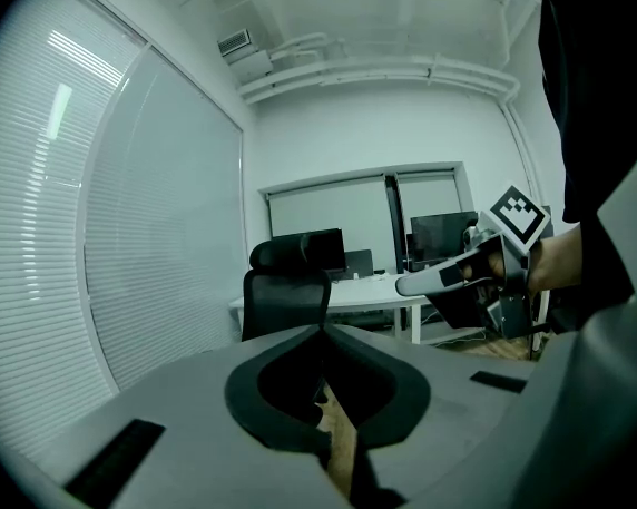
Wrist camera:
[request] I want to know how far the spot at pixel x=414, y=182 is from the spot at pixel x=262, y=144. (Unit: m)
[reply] 1.92
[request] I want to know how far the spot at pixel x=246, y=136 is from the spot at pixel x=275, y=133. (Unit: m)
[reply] 0.39
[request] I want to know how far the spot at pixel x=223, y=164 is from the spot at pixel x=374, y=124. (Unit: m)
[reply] 1.69
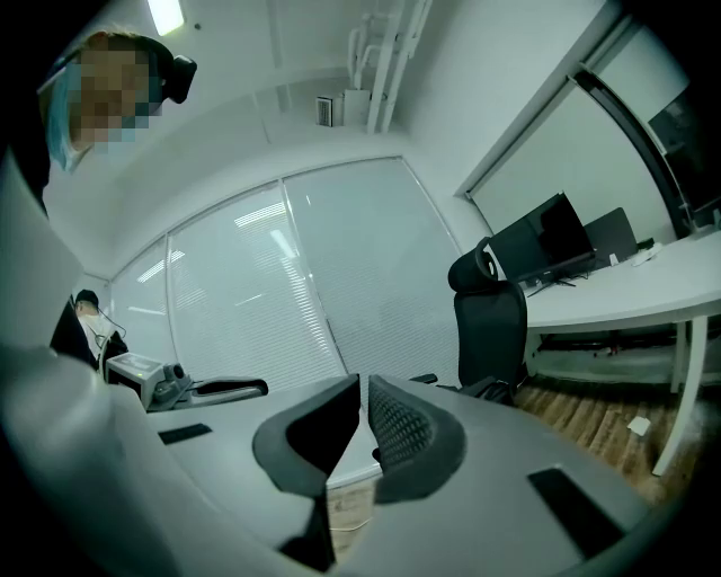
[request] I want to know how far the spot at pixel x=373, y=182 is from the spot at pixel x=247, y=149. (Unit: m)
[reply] 1.50
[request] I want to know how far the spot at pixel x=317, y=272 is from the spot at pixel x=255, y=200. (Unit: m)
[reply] 0.90
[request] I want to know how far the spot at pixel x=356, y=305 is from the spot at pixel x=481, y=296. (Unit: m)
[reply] 0.75
